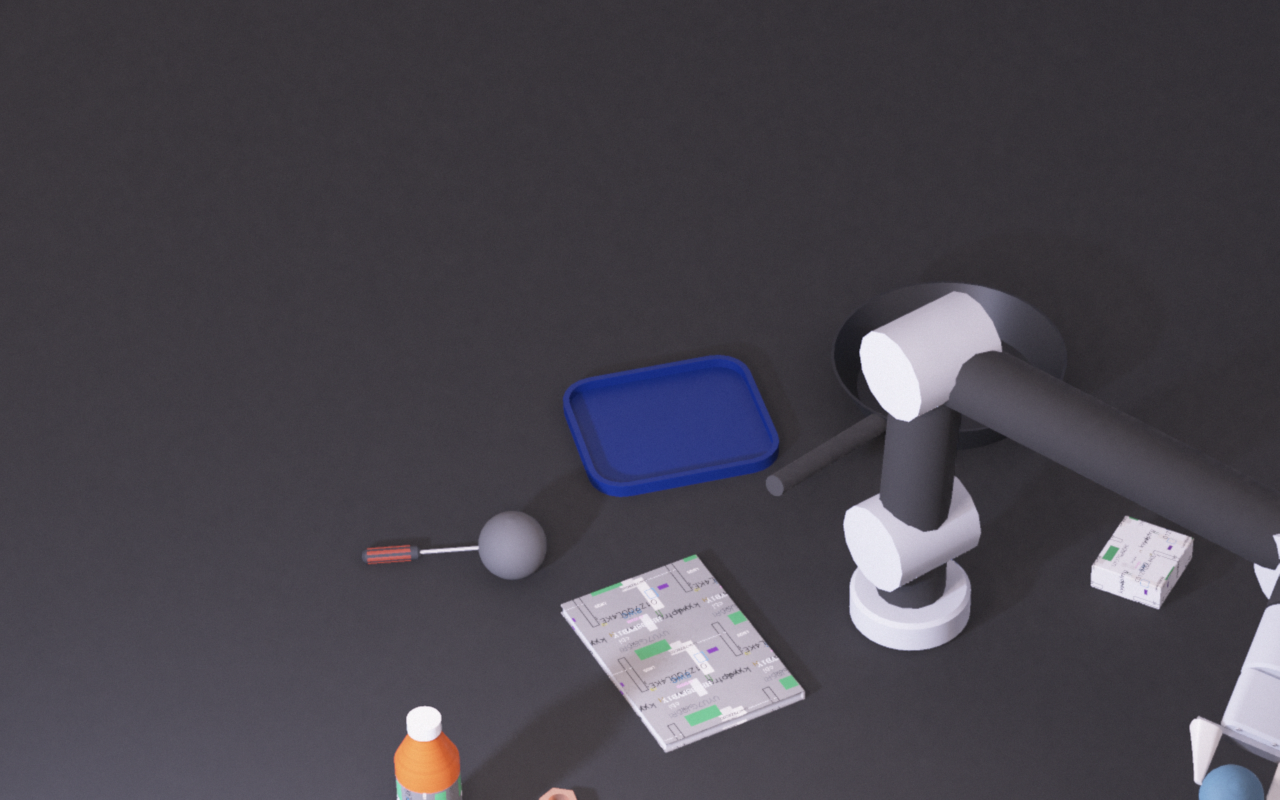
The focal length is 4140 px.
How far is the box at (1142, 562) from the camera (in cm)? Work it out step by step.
Real size ≈ 7.8 cm
Edges: (1103, 549), (1180, 575)
Size in pixels = √((1180 - 1103)² + (575 - 549)²) = 81 px
Distance = focal length · real size / size in pixels = 4140 · 7.8 / 81 = 398.7 cm
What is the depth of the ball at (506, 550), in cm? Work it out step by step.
Real size ≈ 6.6 cm
Edges: (488, 569), (536, 521)
Size in pixels = √((536 - 488)² + (569 - 521)²) = 68 px
Distance = focal length · real size / size in pixels = 4140 · 6.6 / 68 = 401.8 cm
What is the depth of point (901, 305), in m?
4.294
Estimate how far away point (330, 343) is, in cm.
431.4
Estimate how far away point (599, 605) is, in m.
3.986
